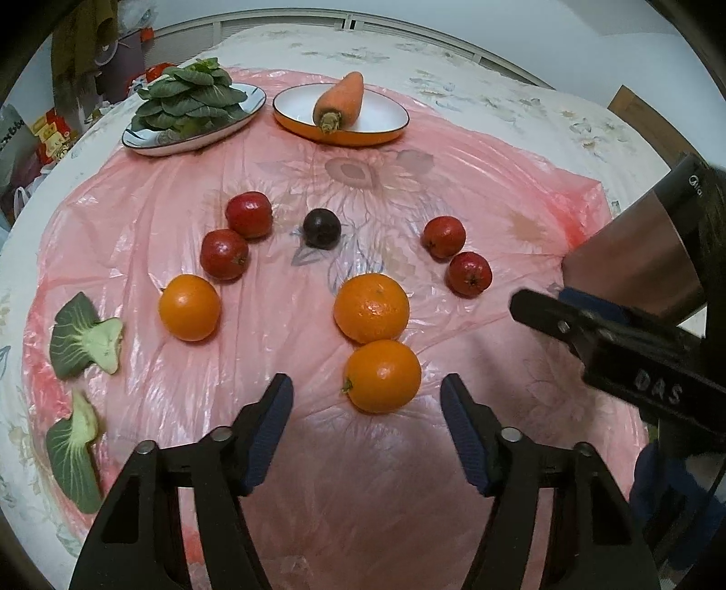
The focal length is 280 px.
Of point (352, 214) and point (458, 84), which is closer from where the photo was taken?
point (352, 214)

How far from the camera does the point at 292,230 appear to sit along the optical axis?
0.627 feet

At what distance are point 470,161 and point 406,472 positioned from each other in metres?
0.332

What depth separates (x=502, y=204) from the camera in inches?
10.48

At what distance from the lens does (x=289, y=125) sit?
0.246 m

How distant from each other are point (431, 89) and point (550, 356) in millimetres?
535

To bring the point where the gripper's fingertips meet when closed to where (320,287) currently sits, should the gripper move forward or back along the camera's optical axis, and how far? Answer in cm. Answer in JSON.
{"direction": "forward", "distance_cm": 4.6}

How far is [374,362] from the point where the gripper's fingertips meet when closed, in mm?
10

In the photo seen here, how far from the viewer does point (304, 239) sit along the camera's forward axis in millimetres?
190

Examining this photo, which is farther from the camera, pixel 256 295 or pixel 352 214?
pixel 352 214

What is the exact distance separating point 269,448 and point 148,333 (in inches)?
4.47

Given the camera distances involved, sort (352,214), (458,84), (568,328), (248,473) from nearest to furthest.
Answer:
(248,473)
(568,328)
(352,214)
(458,84)

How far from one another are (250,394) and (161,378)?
5.6 cm

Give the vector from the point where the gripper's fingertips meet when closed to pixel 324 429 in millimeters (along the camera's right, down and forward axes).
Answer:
(-22, 31, 7)

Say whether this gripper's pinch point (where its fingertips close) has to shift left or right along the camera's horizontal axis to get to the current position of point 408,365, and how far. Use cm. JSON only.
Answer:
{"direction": "right", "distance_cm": 2.2}

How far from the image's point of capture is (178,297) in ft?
0.411

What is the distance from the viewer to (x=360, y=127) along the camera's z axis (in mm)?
275

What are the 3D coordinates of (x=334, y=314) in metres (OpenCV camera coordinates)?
(-0.018, 0.005, 0.162)

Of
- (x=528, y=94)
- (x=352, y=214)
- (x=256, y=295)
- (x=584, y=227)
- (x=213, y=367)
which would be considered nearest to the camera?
(x=213, y=367)

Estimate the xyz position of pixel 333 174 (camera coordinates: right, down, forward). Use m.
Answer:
(-0.028, -0.117, 0.227)

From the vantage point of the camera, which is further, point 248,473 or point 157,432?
point 157,432

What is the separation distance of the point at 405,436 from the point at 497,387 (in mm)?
73

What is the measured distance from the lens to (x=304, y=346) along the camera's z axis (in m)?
0.156

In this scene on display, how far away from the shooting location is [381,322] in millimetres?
153

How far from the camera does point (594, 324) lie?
0.086m

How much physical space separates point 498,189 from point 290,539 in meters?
0.368

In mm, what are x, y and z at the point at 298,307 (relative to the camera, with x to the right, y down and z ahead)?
(-40, 1, 167)
